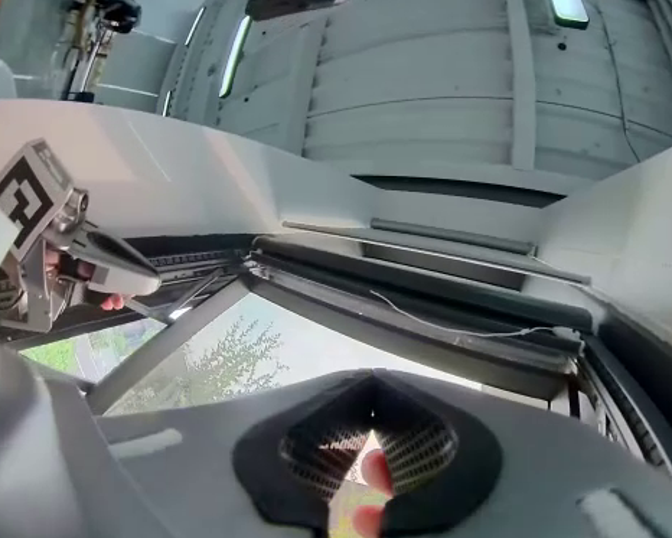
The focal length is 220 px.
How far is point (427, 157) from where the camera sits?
1185mm

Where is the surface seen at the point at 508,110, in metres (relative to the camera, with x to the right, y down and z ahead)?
(0.939, -0.910, 0.832)

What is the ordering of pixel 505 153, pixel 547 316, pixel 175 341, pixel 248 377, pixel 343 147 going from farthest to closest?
1. pixel 343 147
2. pixel 505 153
3. pixel 175 341
4. pixel 248 377
5. pixel 547 316

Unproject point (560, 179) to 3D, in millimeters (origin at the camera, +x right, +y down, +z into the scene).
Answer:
(1007, -414, 644)

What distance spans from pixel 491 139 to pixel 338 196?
975mm

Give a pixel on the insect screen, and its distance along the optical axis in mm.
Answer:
(417, 280), 323 mm

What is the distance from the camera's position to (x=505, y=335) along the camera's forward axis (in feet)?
0.709

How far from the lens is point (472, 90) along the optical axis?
930mm

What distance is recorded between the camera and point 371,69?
1.311m

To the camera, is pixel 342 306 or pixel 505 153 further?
pixel 505 153

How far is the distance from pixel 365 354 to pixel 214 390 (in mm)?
257

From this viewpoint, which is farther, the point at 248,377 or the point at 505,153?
the point at 505,153

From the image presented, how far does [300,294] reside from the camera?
0.431 metres

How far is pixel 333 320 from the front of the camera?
1.283 feet

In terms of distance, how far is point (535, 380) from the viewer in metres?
0.198

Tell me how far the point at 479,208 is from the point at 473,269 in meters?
0.272

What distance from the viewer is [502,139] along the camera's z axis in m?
0.894

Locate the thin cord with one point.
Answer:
[472, 333]

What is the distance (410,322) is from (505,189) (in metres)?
1.030
